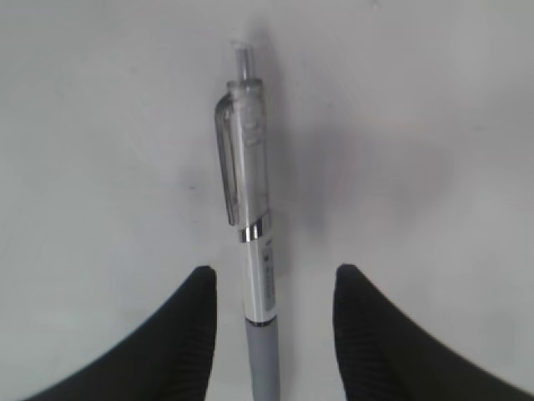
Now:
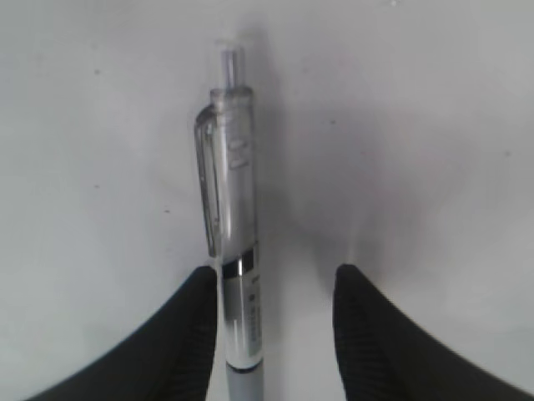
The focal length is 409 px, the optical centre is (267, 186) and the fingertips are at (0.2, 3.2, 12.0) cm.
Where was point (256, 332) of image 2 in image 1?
[270, 290]
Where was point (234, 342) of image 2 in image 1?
[252, 298]
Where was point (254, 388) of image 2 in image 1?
[270, 340]
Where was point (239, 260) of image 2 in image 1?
[254, 226]
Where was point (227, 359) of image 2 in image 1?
[245, 314]
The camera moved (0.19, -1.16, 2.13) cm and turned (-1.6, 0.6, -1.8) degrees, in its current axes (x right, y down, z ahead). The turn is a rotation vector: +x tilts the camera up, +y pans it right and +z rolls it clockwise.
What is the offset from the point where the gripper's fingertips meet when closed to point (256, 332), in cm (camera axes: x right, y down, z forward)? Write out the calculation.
Same point in image 1: (270, 290)
Lens distortion: small
With the camera's turn undone = (270, 290) rotated by (1.6, -0.6, 1.8) degrees = (263, 278)
Parallax in y = 278 - 332 = -54 px
Pixels from centre = 278 - 186 = 92 px
Depth = (focal length * move down - pixels from centre * move ahead) / parallax = (409 * (-1.16) - 92 * 2.13) / (-54) = (-474.44 - 195.96) / (-54) = -670.4 / (-54) = 12.4 cm
Right of the camera = (x - centre x) * depth / focal length = (256 - 267) * 12.4 / 409 = -0.3 cm
Down from the camera = (y - centre y) * depth / focal length = (332 - 186) * 12.4 / 409 = 4.4 cm
From the fingertips = (right, down, depth) - fingertips = (-0.3, 4.4, 12.4) - (0.2, 3.2, 12.0) = (-0.5, 1.2, 0.4) cm
Would the fingertips close on that exact spot? maybe
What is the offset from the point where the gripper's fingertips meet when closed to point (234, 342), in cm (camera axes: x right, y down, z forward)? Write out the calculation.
Same point in image 1: (252, 298)
Lens distortion: small
With the camera's turn undone = (252, 298) rotated by (1.6, -0.6, 1.8) degrees = (245, 285)
Parallax in y = 285 - 342 = -57 px
Pixels from centre = 285 - 186 = 99 px
Depth = (focal length * move down - pixels from centre * move ahead) / parallax = (409 * (-1.16) - 99 * 2.13) / (-57) = (-474.44 - 210.87) / (-57) = -685.31 / (-57) = 12.0 cm
Right of the camera = (x - centre x) * depth / focal length = (234 - 267) * 12.0 / 409 = -1.0 cm
Down from the camera = (y - centre y) * depth / focal length = (342 - 186) * 12.0 / 409 = 4.6 cm
From the fingertips = (right, down, depth) - fingertips = (-1.0, 4.6, 12.0) - (0.2, 3.2, 12.0) = (-1.2, 1.4, 0.0) cm
Would the fingertips close on that exact spot? maybe
